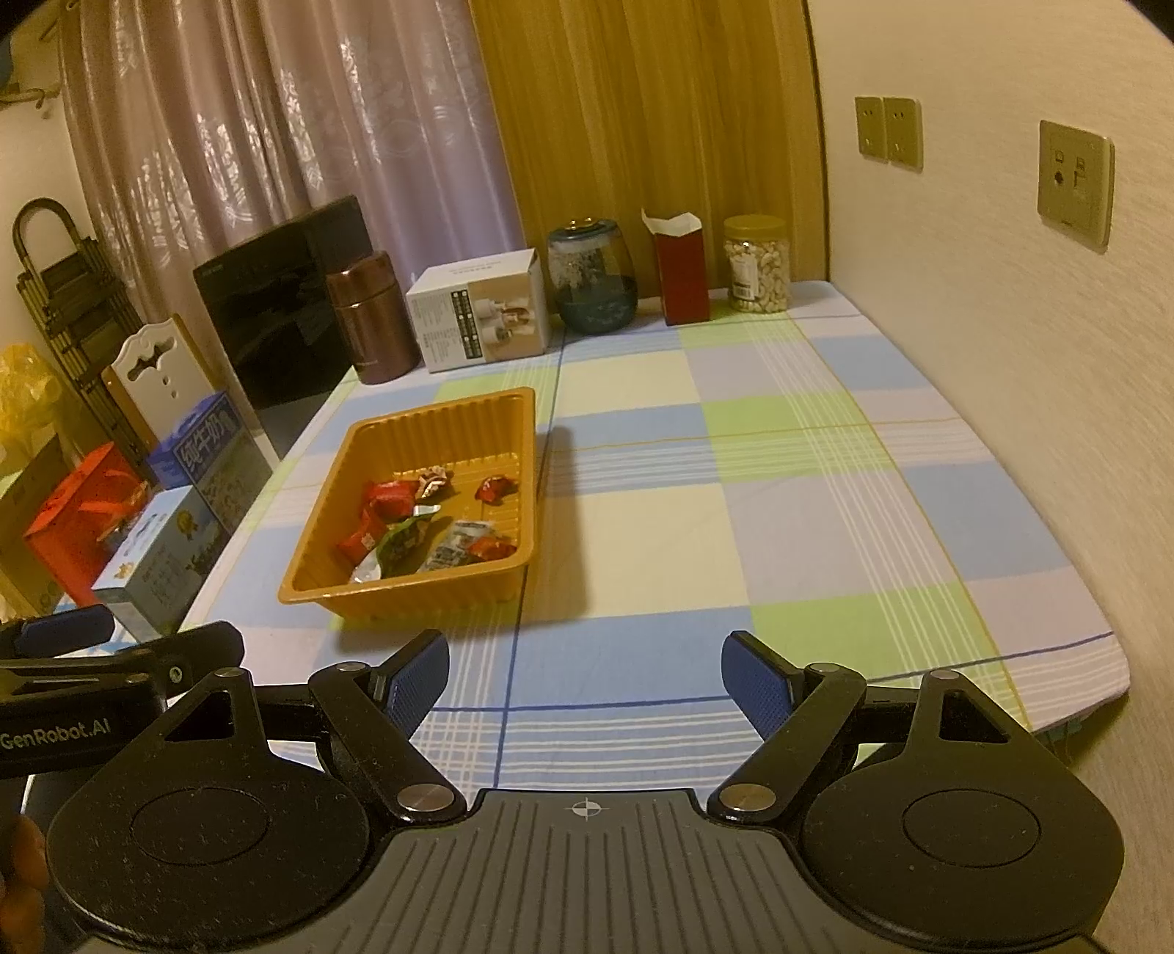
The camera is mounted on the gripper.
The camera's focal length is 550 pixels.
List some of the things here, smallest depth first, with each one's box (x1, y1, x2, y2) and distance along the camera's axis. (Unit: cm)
small wrapped snack: [469, 535, 517, 561], 44.2 cm
small wrapped snack: [418, 520, 494, 572], 45.3 cm
small wrapped snack: [337, 507, 387, 566], 46.1 cm
small wrapped snack: [351, 506, 440, 583], 47.3 cm
small wrapped snack: [363, 479, 418, 524], 51.9 cm
small wrapped snack: [475, 475, 517, 506], 52.5 cm
small wrapped snack: [416, 465, 451, 501], 55.3 cm
orange plastic basket: [278, 387, 537, 619], 58.8 cm
red paper box: [643, 213, 710, 325], 68.1 cm
clear jar with yellow lid: [724, 214, 790, 313], 69.7 cm
white cardboard box: [92, 487, 227, 642], 72.8 cm
blue glass jar: [547, 219, 638, 335], 73.1 cm
white cardboard box: [406, 249, 550, 372], 73.3 cm
brown thermos bottle: [327, 252, 420, 385], 74.0 cm
black monitor: [194, 196, 372, 456], 92.0 cm
white wooden chair: [103, 315, 216, 448], 118.8 cm

